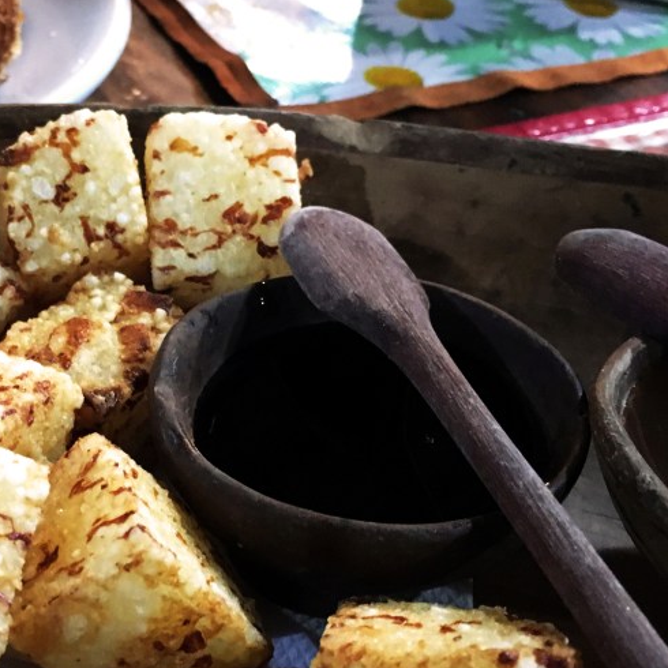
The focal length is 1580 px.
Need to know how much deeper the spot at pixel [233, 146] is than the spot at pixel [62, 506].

4 cm

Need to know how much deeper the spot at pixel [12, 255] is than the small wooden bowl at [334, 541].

6 cm

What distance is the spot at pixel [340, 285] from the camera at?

24 cm

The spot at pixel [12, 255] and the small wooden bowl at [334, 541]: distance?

9 cm

